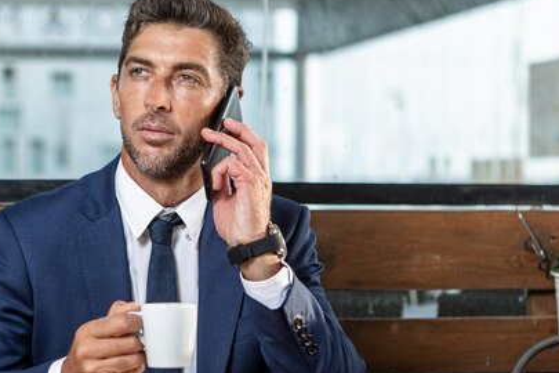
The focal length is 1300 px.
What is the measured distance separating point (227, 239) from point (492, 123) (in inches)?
61.5

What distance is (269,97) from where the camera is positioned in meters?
3.38

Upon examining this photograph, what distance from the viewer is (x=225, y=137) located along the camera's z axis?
2197 mm

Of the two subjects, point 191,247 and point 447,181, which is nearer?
point 191,247

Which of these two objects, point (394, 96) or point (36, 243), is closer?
point (36, 243)

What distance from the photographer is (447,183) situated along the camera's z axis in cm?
340

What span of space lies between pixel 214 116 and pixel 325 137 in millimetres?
1030

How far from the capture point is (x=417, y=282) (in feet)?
10.6

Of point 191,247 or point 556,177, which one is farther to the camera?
point 556,177

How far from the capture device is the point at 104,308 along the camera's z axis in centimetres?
222

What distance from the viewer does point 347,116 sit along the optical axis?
3.44m

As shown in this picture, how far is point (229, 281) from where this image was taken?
2272 millimetres

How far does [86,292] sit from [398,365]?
1.20 meters

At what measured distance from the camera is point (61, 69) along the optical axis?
10.7ft

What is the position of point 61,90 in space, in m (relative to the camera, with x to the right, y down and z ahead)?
(-0.55, -0.24, 3.26)

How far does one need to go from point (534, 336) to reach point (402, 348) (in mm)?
355

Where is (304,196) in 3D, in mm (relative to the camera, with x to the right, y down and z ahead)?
(62, 26, 3229)

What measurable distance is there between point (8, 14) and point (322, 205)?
3.00ft

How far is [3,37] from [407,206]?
3.62 feet

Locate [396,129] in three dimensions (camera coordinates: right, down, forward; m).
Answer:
(0.31, -0.15, 3.47)

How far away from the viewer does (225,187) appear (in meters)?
2.21
